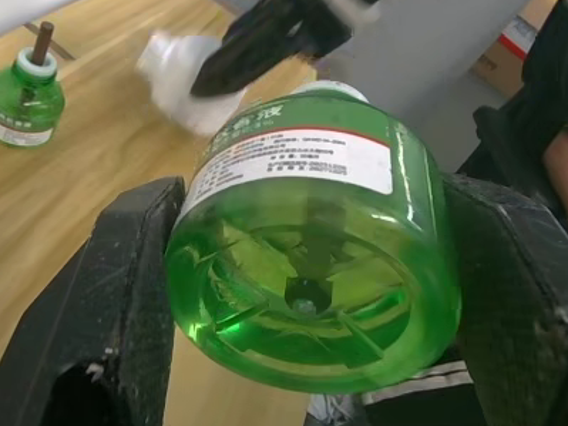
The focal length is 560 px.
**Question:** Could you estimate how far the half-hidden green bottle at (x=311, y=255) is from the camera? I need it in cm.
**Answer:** 8.0 cm

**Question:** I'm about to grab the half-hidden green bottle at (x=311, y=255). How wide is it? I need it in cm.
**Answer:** 4.2 cm

